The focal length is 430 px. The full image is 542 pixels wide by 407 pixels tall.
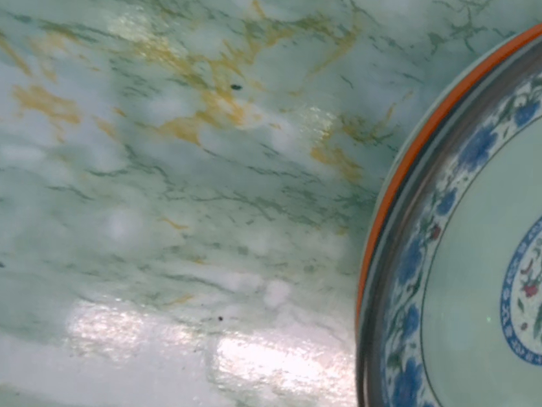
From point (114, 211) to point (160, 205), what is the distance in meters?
0.011

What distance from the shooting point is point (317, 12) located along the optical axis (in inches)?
4.73

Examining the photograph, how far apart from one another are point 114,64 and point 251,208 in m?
0.048

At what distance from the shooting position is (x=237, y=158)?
0.430 ft

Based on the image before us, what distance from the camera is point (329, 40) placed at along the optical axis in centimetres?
12.2

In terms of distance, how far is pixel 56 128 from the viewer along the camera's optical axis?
0.129 m

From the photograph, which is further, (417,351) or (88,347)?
(88,347)

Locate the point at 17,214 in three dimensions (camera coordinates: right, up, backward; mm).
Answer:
(-60, -3, -135)

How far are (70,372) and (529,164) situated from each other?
14.2 cm

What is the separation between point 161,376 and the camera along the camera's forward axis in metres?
0.150

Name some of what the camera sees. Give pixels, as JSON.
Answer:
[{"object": "orange plate", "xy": [439, 116]}]

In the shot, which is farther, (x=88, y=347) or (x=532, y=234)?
(x=88, y=347)

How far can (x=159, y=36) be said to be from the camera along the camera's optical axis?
0.402ft

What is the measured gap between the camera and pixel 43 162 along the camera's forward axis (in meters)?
0.131

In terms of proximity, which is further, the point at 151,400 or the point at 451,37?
the point at 151,400

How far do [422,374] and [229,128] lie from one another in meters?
0.084

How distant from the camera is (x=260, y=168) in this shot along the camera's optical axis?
13.2 cm

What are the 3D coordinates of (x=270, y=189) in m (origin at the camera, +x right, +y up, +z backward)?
(0.001, 0.004, -0.134)
